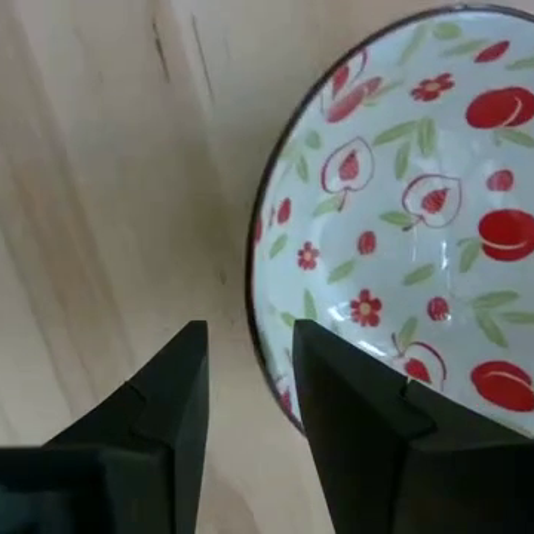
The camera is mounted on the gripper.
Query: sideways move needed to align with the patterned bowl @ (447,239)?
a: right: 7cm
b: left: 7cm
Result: a
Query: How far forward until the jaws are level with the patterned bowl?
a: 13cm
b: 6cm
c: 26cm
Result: b
